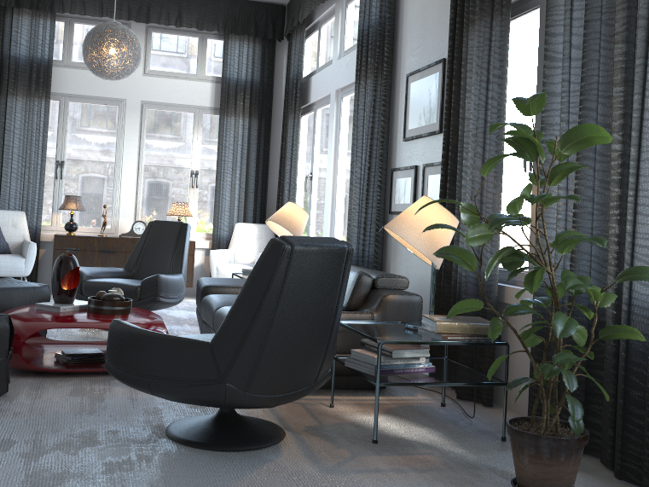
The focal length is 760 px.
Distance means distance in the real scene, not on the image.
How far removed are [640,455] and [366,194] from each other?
3.11m

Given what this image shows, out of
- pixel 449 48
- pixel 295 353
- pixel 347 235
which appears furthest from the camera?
pixel 347 235

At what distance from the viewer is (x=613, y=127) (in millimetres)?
2967

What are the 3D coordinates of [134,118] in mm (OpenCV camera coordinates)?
(-2055, -1344, 8039)

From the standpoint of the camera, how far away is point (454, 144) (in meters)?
4.26

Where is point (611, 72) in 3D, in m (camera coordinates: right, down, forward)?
(1.15, -0.69, 3.04)

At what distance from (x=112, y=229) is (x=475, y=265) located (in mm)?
5988

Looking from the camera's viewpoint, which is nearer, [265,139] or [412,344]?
[412,344]

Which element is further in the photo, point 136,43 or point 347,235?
point 136,43

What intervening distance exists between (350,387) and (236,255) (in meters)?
4.34

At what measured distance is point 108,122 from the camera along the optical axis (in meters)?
7.99

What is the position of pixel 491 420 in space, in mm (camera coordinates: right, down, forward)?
(776, 818, 3601)

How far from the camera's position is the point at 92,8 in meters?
7.69

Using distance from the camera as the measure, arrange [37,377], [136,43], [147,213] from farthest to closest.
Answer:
[147,213]
[136,43]
[37,377]

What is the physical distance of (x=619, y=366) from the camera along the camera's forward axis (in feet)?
9.29

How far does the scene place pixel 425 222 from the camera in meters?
3.41

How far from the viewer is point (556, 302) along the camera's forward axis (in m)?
2.58

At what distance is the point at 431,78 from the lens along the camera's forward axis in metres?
4.81

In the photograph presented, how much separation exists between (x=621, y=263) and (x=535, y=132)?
2.16 feet

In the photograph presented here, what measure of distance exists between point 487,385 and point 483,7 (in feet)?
6.55

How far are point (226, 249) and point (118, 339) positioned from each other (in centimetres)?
516

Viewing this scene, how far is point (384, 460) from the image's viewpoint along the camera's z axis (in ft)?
9.41

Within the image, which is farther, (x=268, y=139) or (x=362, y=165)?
(x=268, y=139)
